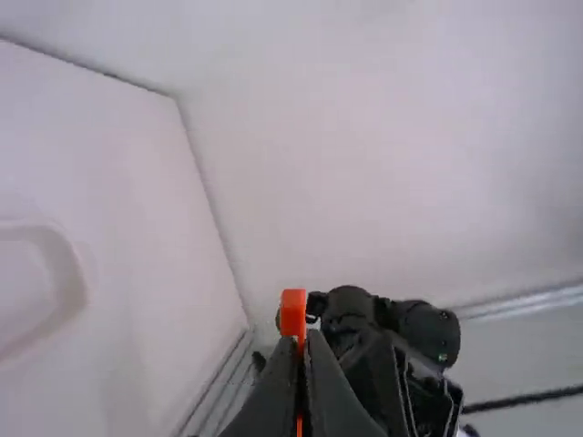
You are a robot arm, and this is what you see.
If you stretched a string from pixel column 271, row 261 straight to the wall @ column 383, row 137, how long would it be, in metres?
0.462m
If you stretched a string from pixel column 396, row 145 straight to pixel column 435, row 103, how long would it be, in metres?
0.141m
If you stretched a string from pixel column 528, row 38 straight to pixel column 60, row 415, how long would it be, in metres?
1.170m
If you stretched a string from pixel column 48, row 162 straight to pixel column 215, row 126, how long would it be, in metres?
0.529m
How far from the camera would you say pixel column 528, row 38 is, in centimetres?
85.4cm
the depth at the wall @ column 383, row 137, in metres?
0.936m
